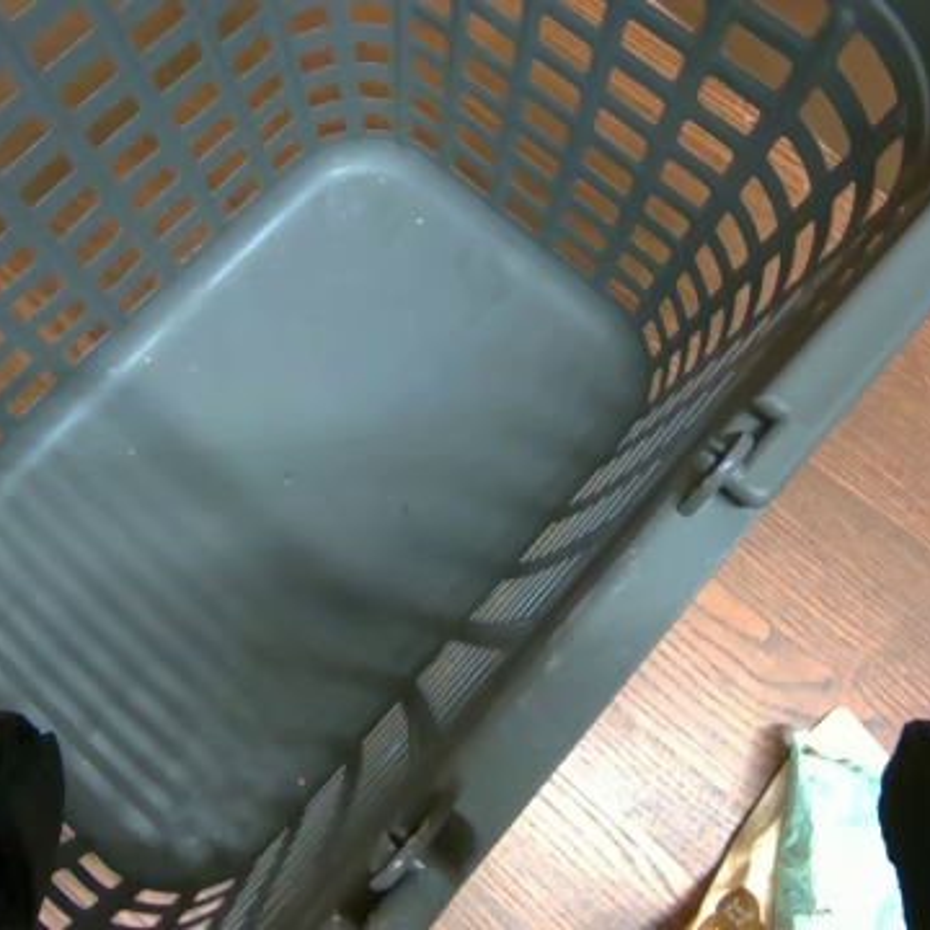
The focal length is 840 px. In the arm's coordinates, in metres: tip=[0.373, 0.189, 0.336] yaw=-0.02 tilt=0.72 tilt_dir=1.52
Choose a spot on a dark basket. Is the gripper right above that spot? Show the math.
Dark basket: at (293, 466)
Spot straight below the gripper: (439, 743)
Offset right in the picture ≈ -0.073 m
Offset up in the picture ≈ 0.123 m
Picture right, in the arm's axes = (cos(yaw), sin(yaw)) = (cos(-0.02), sin(-0.02)) = (1.000, -0.020)
Picture up, in the arm's axes = (-sin(yaw), cos(yaw)) = (0.020, 1.000)
Move = offset right × picture right + offset up × picture up = -0.073 × (1.000, -0.020) + 0.123 × (0.020, 1.000) = (-0.071, 0.124) m
New position = tip + move = (0.373, 0.189) + (-0.071, 0.124) = (0.302, 0.313) m
Length of the move = √((-0.071)² + 0.124²) = 0.143 m
Lined up (within 0.02 m)? 0.143 ≥ 0.02, so no
